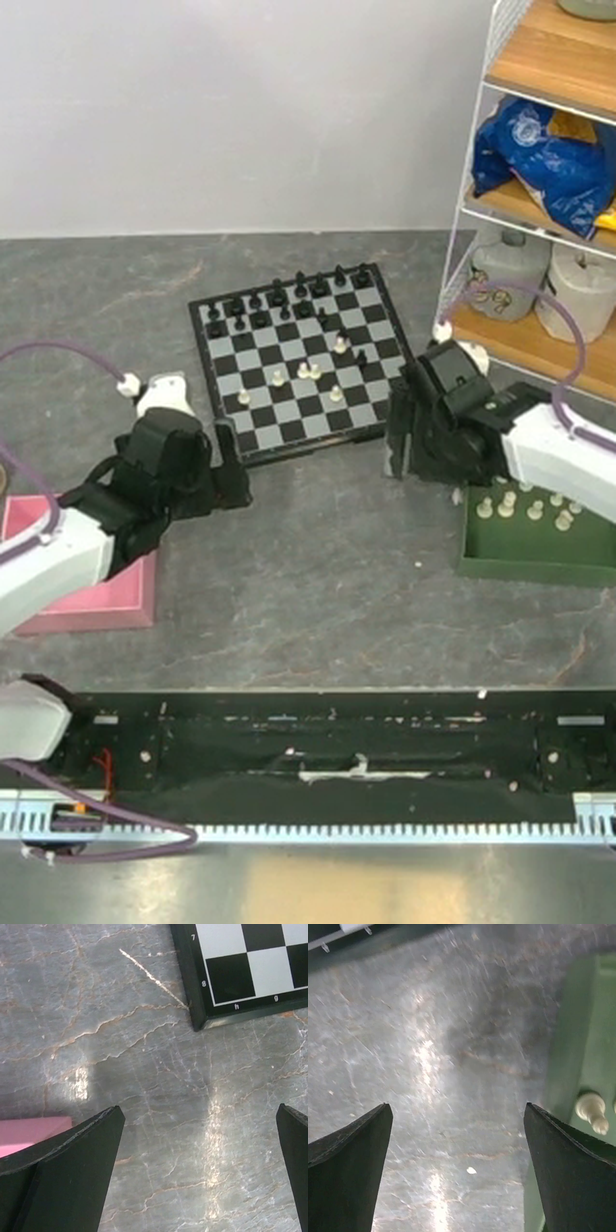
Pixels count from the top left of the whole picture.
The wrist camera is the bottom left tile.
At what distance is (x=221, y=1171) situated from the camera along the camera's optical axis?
0.214 metres

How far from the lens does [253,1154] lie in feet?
0.705

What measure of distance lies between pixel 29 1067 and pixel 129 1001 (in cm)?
8.0

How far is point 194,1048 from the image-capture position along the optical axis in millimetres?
207

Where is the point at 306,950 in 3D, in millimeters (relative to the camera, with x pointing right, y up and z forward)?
(113, 96, 190)

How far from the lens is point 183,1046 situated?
20.6 cm

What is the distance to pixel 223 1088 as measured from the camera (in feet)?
0.689

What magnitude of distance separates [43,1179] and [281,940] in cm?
20.7

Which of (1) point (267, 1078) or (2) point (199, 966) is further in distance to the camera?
(1) point (267, 1078)

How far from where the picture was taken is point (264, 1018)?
0.684 feet

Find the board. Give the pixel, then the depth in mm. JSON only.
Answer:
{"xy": [305, 959], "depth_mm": 191}

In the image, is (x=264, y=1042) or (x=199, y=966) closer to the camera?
(x=199, y=966)

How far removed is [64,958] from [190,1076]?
0.117 meters

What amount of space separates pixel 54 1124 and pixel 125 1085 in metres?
0.052

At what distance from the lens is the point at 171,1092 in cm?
20.8

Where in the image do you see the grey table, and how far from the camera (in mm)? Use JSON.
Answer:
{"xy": [87, 1039], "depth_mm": 202}

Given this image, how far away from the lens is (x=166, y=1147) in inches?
8.27

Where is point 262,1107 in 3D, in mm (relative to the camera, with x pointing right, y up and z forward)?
(87, -24, 213)
